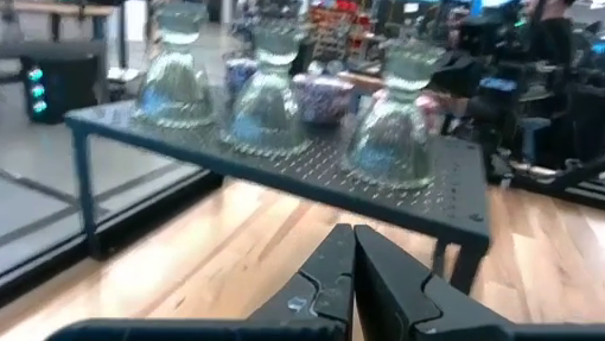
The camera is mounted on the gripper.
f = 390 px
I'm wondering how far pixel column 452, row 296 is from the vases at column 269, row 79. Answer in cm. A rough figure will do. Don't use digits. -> twenty-four centimetres
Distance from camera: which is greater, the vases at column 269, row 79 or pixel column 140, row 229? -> pixel column 140, row 229
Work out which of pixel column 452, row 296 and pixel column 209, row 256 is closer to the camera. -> pixel column 452, row 296
